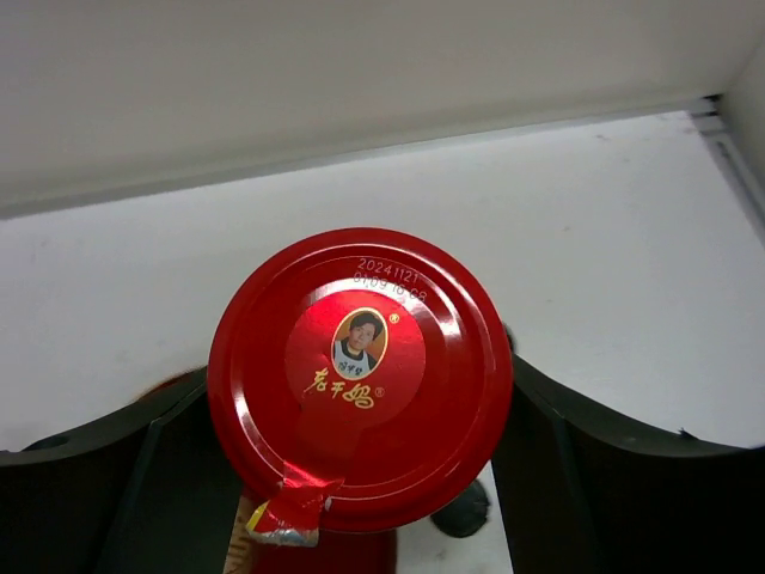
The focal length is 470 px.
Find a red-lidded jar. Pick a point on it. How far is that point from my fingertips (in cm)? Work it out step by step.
Where the fingertips would meet: pixel (368, 352), depth: about 14.9 cm
Red-lidded jar: pixel (360, 376), depth: about 9.7 cm
Forward = object depth - fingertip depth = 9.7 - 14.9 = -5.2 cm
Right of the fingertips: about 0.0 cm
Down from the fingertips: about -0.2 cm
Total distance = sqrt(forward^2 + right^2 + down^2) = sqrt((-5.2)^2 + 0.0^2 + (-0.2)^2) = 5.2 cm
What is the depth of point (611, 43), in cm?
50.0
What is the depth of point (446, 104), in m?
0.555
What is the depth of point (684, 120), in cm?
56.0
